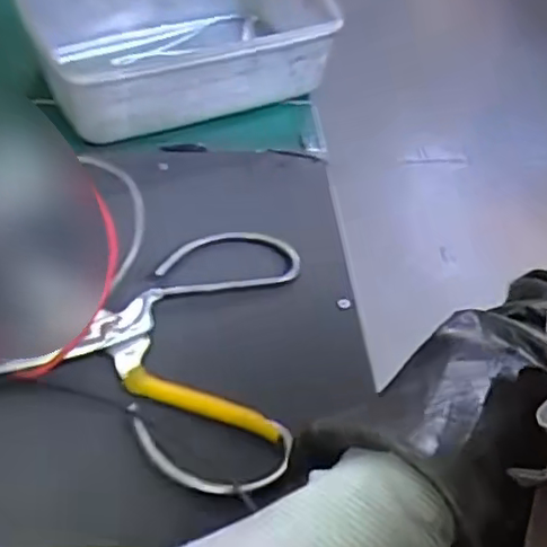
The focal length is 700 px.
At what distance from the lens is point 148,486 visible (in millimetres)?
354

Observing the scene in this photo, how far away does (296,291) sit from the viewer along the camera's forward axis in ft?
1.451

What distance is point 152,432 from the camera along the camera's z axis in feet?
1.200

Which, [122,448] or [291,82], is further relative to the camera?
[291,82]

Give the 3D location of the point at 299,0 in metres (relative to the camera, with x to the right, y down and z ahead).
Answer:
(0.023, -0.241, 0.616)

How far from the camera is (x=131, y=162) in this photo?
500 mm

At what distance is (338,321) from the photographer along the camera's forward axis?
17.06 inches

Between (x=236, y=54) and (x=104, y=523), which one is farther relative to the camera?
(x=236, y=54)

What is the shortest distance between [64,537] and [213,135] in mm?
302

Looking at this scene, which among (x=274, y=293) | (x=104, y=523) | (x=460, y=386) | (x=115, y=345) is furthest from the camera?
(x=274, y=293)

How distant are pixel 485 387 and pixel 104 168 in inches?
11.03

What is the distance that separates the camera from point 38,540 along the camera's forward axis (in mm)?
354

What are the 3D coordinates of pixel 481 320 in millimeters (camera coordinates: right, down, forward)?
(96, 22, 322)

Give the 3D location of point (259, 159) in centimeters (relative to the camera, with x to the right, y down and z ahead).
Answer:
(-1.0, -8.4, 51.9)

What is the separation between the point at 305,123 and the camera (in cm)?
57.5

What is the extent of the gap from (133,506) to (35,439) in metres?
0.061

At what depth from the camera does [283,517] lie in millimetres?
238

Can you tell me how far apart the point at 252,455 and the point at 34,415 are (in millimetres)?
113

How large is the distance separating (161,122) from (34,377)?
23.0cm

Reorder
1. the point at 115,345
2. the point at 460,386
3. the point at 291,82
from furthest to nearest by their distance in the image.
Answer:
the point at 291,82
the point at 115,345
the point at 460,386

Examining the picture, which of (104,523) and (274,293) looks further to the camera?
(274,293)

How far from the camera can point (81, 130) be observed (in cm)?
50.8

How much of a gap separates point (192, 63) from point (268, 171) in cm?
9.3
